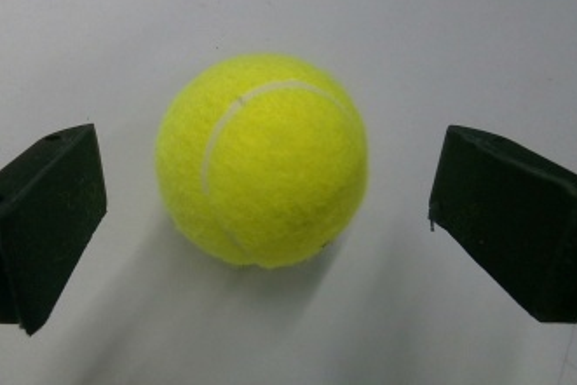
A gripper closing on the tennis ball near (262,161) needs an opening of about 6 centimeters.
The depth of the tennis ball near (262,161) is 9 centimeters.
